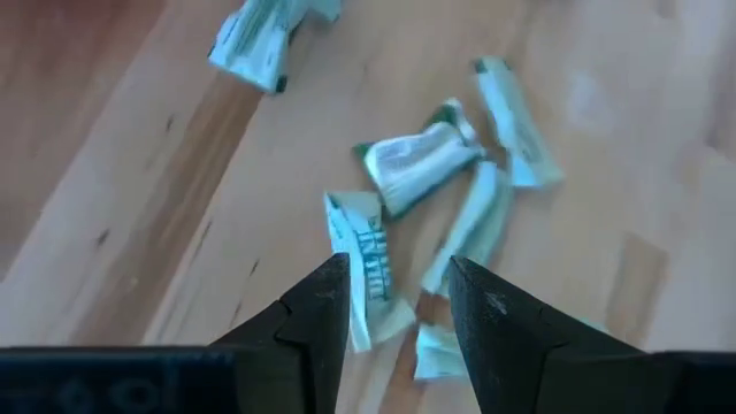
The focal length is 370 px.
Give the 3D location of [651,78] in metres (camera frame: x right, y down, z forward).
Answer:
(0.154, -0.072, 0.202)

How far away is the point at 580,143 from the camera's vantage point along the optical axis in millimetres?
183

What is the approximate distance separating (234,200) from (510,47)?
0.144m

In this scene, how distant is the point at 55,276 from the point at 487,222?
0.156 meters

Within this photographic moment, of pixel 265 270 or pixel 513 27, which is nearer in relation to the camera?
pixel 265 270

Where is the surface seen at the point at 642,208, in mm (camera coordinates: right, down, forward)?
(141, -1, 191)

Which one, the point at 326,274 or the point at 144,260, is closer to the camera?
the point at 326,274

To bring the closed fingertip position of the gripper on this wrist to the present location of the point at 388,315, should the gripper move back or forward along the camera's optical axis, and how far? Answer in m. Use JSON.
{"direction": "forward", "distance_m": 0.030}

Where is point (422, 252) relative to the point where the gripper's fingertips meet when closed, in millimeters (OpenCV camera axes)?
(11, -2, 44)

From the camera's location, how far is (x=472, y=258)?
154mm

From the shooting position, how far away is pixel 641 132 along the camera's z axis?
0.643ft

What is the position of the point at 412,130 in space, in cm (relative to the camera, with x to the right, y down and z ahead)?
(1.7, -3.4, 15.8)

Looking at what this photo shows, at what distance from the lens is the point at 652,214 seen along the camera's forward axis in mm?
193

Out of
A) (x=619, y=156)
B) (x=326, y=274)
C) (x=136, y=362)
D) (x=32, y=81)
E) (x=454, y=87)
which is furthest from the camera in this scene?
(x=619, y=156)

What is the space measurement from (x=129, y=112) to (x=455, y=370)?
0.153 metres

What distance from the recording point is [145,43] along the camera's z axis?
13.1cm

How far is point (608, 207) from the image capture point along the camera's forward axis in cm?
18.5

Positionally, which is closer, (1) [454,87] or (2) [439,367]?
(2) [439,367]

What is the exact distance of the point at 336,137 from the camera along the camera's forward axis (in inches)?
5.84

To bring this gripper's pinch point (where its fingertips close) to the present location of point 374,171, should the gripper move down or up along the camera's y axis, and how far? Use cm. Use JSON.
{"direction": "up", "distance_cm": 3.4}

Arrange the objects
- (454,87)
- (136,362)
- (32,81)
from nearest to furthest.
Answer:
(136,362)
(32,81)
(454,87)

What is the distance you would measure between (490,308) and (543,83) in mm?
141

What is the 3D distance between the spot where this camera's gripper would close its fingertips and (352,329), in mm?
39

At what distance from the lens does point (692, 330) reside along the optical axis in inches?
7.63

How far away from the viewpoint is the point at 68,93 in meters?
0.123

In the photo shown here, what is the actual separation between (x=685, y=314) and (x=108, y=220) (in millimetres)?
268

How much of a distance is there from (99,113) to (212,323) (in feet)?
0.267
